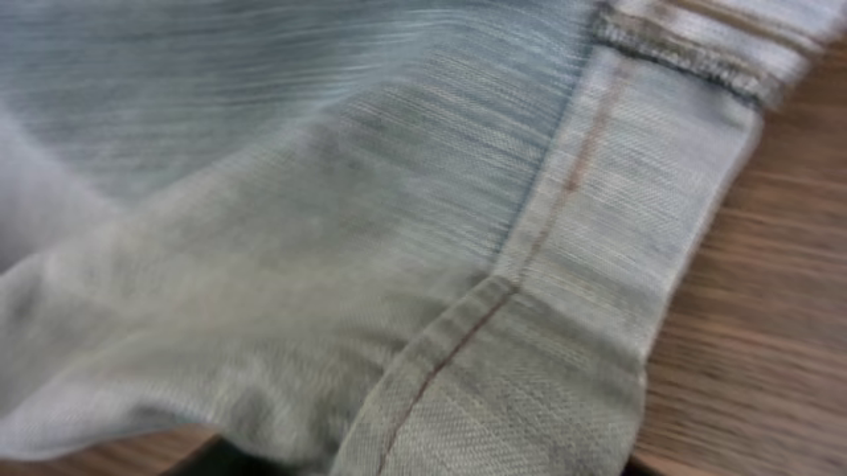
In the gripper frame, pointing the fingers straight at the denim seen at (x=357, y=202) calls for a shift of 1.6 cm to the left and 3.3 cm up.
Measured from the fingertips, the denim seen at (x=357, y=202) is 4.9 cm away.
